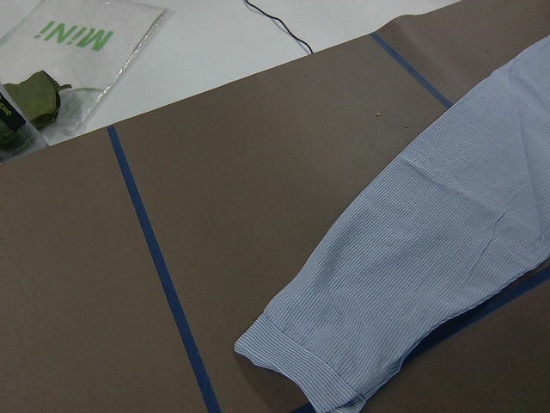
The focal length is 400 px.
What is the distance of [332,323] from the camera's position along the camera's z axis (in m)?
0.364

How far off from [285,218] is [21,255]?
281 millimetres

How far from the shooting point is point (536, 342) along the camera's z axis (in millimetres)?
353

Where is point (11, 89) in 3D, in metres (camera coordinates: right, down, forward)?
(-0.435, -0.196, 0.656)

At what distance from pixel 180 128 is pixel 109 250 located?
0.585ft

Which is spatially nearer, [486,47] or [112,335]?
[112,335]

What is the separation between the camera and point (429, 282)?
0.385m

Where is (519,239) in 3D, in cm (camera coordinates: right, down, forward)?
(24.9, 3.1, 40.7)

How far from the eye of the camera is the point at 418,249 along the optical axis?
403 mm

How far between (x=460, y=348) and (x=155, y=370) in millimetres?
270

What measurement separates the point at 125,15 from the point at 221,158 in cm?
53.3

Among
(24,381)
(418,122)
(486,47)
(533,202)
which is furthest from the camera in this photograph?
(486,47)

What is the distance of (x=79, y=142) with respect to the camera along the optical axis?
19.68 inches

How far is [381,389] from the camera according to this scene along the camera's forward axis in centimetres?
33.8

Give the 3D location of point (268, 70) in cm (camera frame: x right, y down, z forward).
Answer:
(-1.0, -19.2, 55.9)

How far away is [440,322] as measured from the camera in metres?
0.353

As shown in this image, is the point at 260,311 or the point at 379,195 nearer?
the point at 260,311

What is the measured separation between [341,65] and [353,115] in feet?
0.315

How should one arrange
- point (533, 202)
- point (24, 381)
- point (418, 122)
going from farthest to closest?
point (418, 122) → point (533, 202) → point (24, 381)

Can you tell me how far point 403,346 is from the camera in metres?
0.344

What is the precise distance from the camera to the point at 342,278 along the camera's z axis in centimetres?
38.6

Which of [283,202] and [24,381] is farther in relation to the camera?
[283,202]

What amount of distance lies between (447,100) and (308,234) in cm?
27.0
